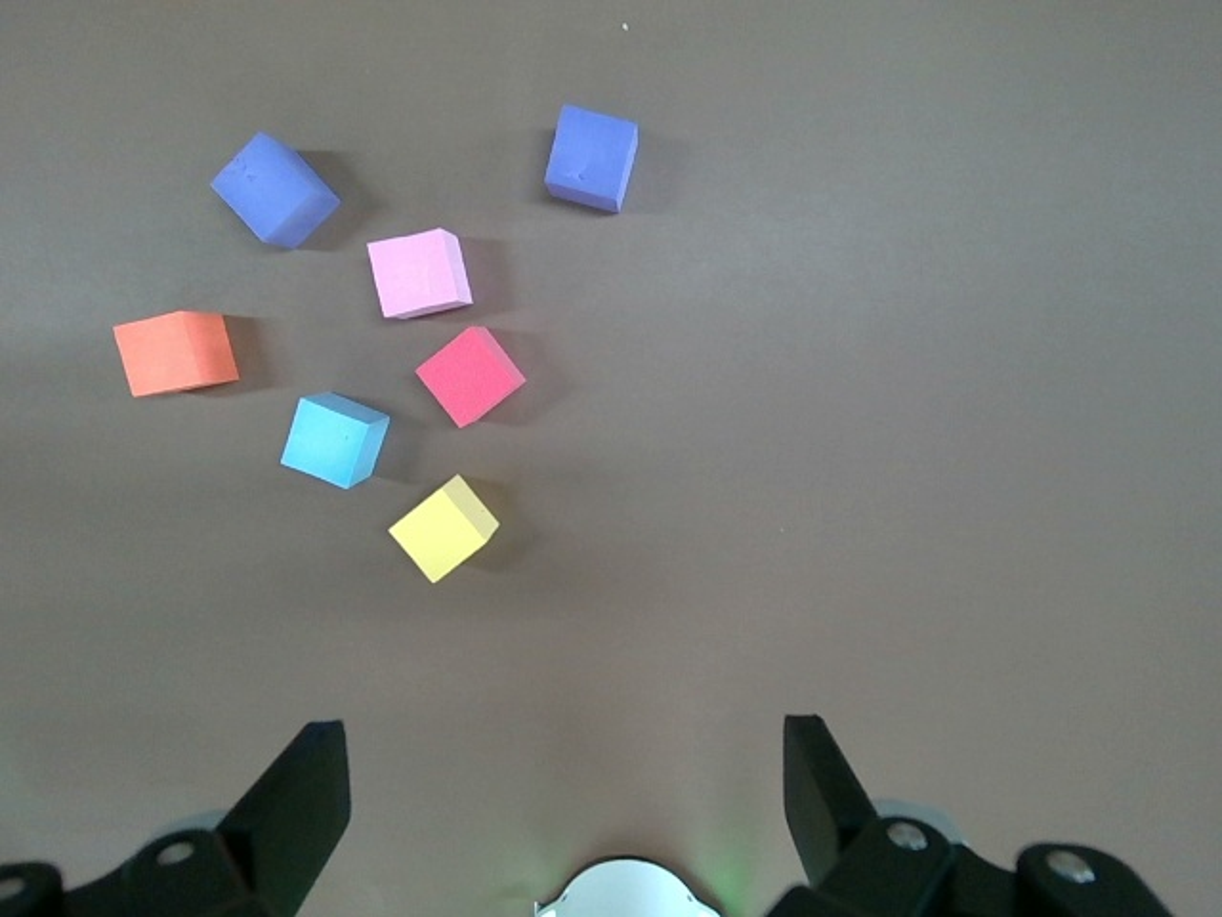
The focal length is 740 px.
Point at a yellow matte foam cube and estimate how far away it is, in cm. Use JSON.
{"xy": [451, 524], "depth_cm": 62.0}
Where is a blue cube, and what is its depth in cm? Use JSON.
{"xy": [270, 186], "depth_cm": 58.2}
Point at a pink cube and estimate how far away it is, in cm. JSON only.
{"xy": [468, 373], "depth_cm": 60.1}
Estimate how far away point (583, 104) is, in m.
0.619
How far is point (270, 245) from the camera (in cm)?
65.0
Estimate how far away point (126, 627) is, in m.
0.713
